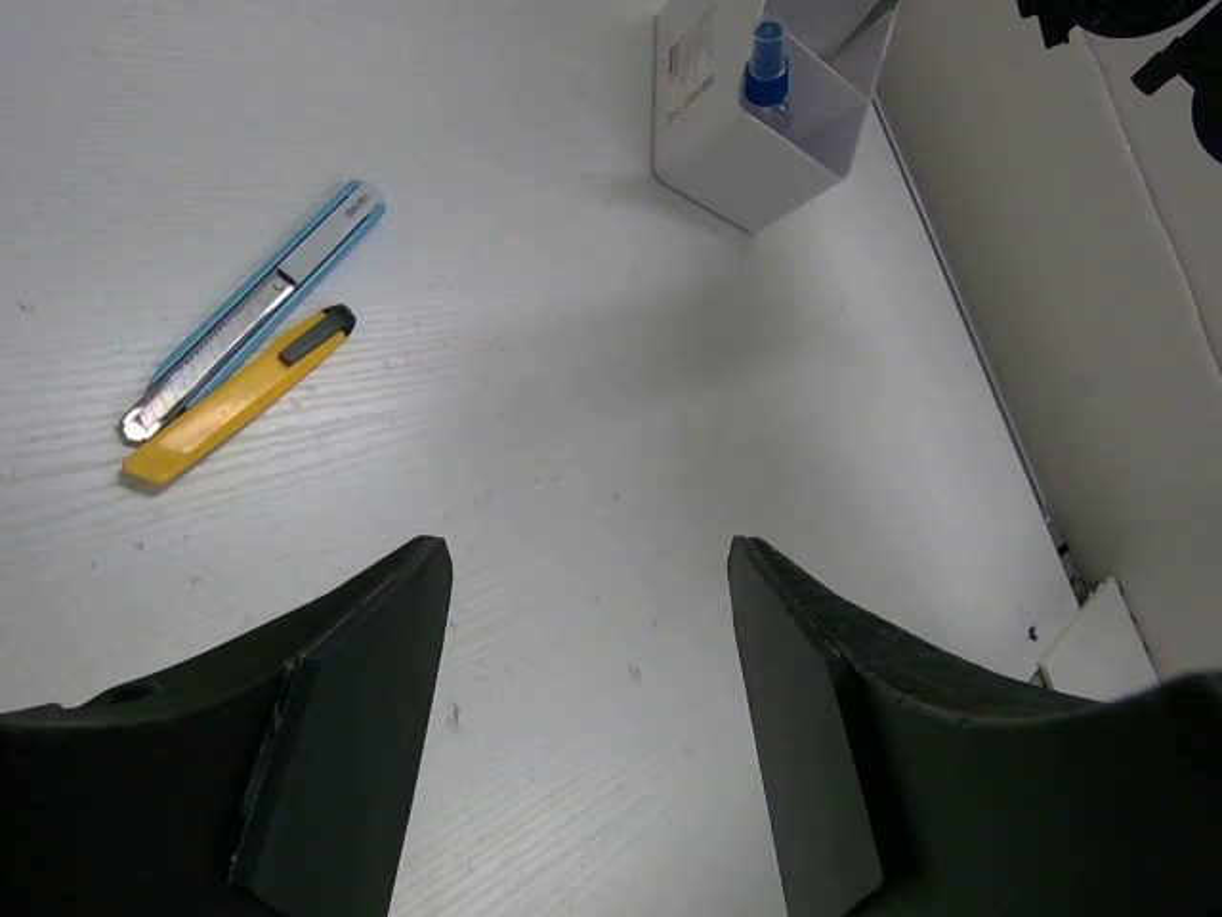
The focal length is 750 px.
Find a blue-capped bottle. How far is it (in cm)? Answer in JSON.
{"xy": [764, 79], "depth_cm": 38.4}
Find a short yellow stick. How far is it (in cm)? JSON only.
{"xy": [239, 396], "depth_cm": 26.2}
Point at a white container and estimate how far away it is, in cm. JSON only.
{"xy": [736, 155], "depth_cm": 42.3}
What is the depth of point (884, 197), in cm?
62.5
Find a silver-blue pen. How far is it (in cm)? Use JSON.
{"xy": [258, 308], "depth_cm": 27.9}
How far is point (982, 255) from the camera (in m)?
0.693
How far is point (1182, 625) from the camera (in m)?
0.662
